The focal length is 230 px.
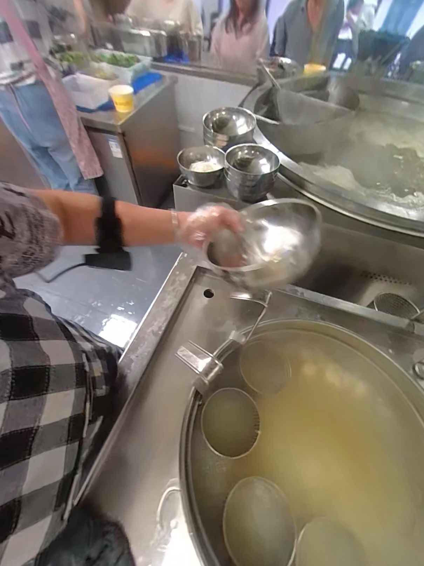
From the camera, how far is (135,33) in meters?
1.259

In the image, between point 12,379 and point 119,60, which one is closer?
point 12,379

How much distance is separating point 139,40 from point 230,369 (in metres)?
1.781

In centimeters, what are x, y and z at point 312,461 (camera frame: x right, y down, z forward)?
(22.8, 40.3, 52.7)

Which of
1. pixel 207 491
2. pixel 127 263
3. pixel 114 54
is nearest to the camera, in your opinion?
pixel 127 263

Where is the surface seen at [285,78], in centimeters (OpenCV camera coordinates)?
(37.9, -105.6, 120.6)

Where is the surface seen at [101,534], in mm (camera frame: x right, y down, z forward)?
(-175, 400, 371)

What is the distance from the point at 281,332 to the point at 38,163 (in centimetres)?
142.5

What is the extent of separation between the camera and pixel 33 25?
0.823 metres

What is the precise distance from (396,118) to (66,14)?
1.474 meters

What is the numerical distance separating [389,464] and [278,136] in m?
1.035

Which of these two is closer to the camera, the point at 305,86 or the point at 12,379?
the point at 12,379

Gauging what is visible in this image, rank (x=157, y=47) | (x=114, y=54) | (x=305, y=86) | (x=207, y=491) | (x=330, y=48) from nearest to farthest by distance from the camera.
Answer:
1. (x=207, y=491)
2. (x=114, y=54)
3. (x=305, y=86)
4. (x=157, y=47)
5. (x=330, y=48)

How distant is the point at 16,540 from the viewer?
0.172 meters

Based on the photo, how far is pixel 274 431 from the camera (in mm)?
587

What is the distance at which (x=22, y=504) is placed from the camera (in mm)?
179

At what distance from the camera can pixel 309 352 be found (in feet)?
2.024

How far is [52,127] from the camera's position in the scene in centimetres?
101.5

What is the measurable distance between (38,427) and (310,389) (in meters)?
0.618

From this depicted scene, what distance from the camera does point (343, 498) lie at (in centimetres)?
46.8

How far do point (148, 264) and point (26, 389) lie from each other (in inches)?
57.74

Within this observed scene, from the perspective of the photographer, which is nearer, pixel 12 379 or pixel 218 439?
pixel 12 379

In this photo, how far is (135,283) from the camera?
5.343 feet
